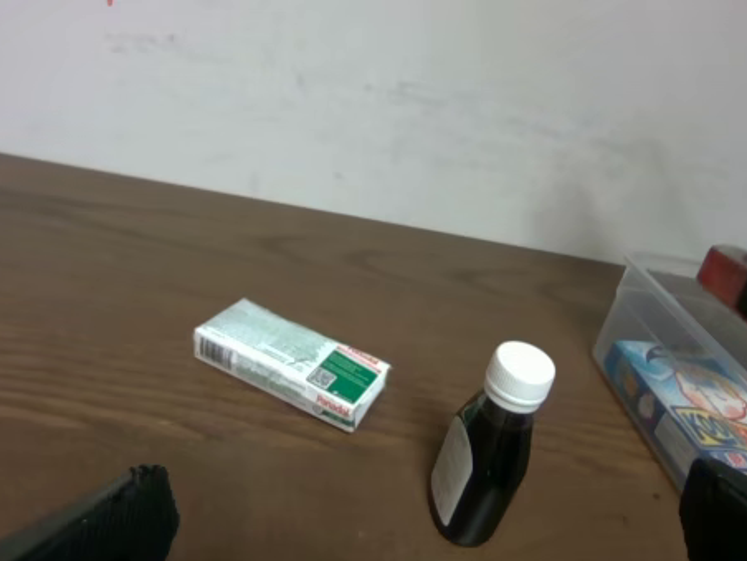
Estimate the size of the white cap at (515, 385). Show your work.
Real span ≈ 3.2 cm
Endpoints: (506, 409), (531, 346)
Span in pixels = √((531 − 506)² + (409 − 346)²) = 68 px
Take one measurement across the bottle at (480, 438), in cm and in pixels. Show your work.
Real span ≈ 4.2 cm
Endpoints: (449, 426), (527, 458)
Span in pixels = √((527 − 449)² + (458 − 426)²) = 84 px
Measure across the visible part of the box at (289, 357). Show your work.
Real span ≈ 4.9 cm
Endpoints: (271, 394), (304, 328)
Span in pixels = √((304 − 271)² + (394 − 328)²) = 74 px
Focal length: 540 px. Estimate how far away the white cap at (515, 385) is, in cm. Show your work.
Depth = focal length × real span ÷ span in pixels = 540 × 3.2 ÷ 68 = 25.4 cm
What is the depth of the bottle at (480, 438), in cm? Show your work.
Depth = focal length × real span ÷ span in pixels = 540 × 4.2 ÷ 84 = 27.0 cm
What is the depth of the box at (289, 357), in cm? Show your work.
Depth = focal length × real span ÷ span in pixels = 540 × 4.9 ÷ 74 = 35.8 cm
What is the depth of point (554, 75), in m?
0.550
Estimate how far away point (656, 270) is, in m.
0.438
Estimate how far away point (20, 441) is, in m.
0.278
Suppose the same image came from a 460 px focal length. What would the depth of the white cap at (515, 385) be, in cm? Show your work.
Depth = focal length × real span ÷ span in pixels = 460 × 3.2 ÷ 68 = 21.6 cm
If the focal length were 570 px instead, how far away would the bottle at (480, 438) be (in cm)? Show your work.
Depth = focal length × real span ÷ span in pixels = 570 × 4.2 ÷ 84 = 28.5 cm
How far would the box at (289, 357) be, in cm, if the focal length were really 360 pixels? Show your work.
Depth = focal length × real span ÷ span in pixels = 360 × 4.9 ÷ 74 = 23.8 cm
